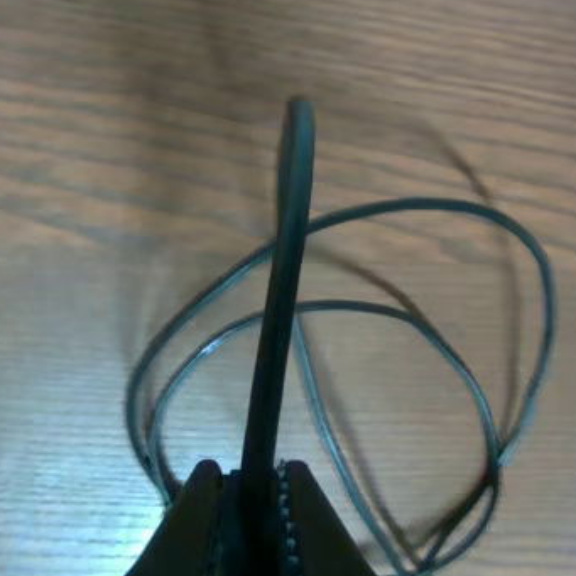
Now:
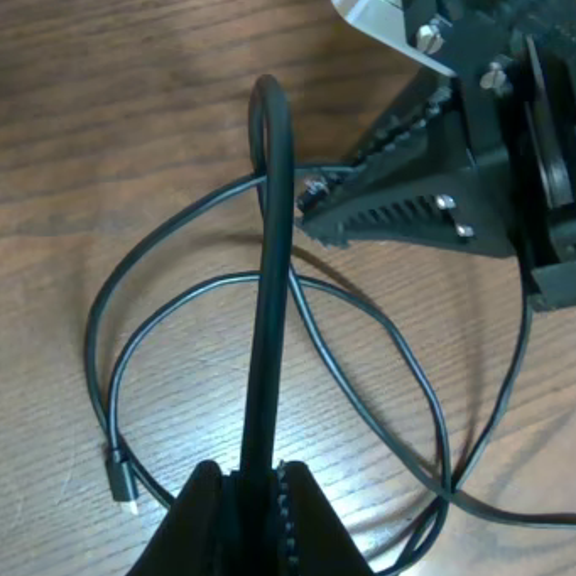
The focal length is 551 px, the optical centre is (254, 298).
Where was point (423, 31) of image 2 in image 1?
moved
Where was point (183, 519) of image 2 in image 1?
on the gripper
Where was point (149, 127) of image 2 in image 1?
[369, 179]
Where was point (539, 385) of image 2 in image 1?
out of view
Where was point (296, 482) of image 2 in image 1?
on the gripper
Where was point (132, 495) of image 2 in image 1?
hidden
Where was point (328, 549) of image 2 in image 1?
on the gripper
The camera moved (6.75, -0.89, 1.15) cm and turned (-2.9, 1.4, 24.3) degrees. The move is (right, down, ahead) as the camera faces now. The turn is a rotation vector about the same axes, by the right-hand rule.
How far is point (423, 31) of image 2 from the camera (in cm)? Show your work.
Same point in image 1: it moved, so can't triangulate
Depth by eye ≈ 12.0 cm
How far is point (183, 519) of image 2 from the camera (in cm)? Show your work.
Same point in image 1: it moves with the camera, so can't triangulate
Depth by eye ≈ 7.1 cm
